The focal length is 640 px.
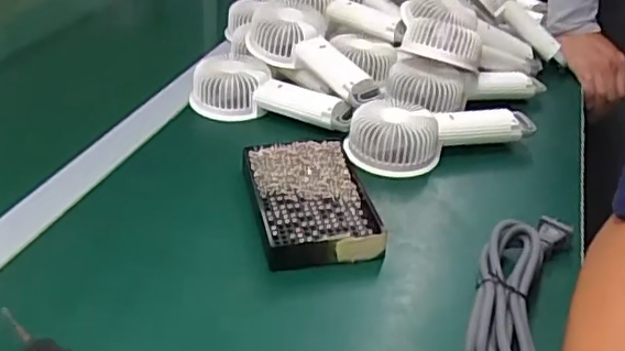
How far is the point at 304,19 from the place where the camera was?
68.0cm

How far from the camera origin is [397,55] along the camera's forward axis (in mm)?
692

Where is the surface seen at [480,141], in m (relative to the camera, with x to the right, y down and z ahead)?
(0.162, -0.033, 0.617)

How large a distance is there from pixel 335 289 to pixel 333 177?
0.101 m

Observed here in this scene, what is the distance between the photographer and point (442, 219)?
54.1 centimetres

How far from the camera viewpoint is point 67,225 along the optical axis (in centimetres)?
48.8

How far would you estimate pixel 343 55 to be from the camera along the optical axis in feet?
2.229

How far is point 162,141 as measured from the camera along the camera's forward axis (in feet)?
2.037

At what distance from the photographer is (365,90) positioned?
639 millimetres

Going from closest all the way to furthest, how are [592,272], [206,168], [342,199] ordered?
[592,272] → [342,199] → [206,168]

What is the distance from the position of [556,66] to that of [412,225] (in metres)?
0.360

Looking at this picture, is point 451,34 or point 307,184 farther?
point 451,34

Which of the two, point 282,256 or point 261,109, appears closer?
point 282,256

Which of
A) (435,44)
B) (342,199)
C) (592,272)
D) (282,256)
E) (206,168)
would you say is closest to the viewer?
(592,272)

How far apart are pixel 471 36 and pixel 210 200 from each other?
1.031 ft

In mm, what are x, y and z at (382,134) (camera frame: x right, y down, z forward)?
(63, -37, 582)

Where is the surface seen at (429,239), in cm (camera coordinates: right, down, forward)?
(9.4, 5.1, 51.6)

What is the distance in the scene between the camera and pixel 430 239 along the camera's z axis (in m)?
0.515

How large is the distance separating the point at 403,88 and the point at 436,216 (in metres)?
0.166

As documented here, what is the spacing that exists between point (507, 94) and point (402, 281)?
0.306 meters

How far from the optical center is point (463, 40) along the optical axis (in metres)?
0.652

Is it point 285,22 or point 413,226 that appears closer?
point 413,226

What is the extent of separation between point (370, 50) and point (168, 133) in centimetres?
23.8
